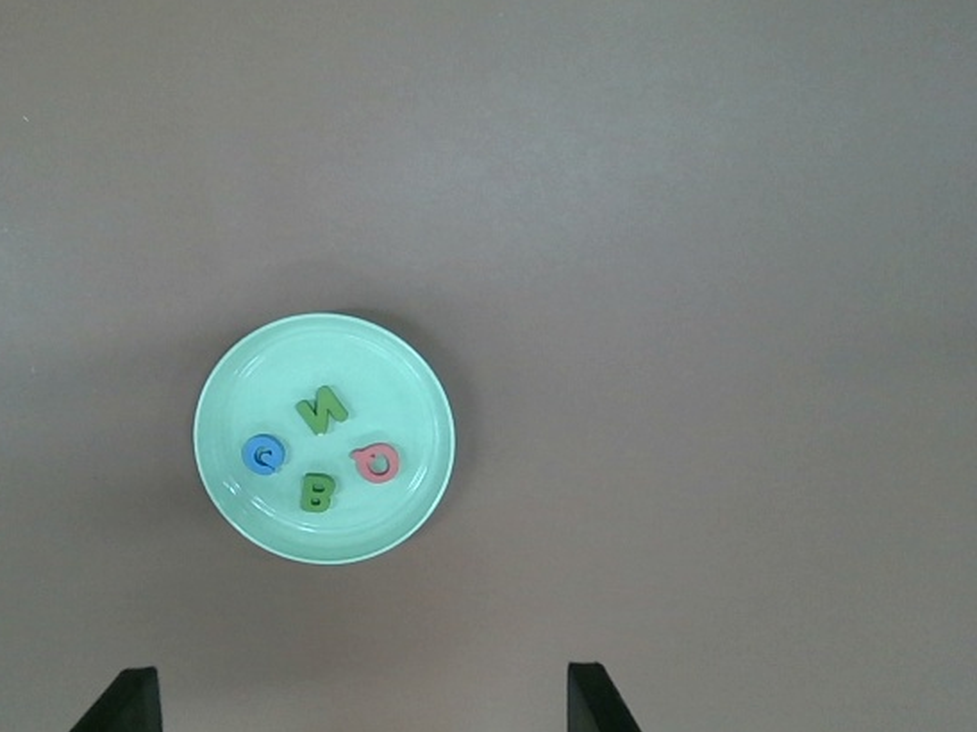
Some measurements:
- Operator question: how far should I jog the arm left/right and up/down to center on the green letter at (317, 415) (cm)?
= 5.7 to the left, 2.4 up
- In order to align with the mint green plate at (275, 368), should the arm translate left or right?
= left
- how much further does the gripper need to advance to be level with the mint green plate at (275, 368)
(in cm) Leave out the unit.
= 38.0
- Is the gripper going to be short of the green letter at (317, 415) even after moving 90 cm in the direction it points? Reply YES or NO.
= NO.
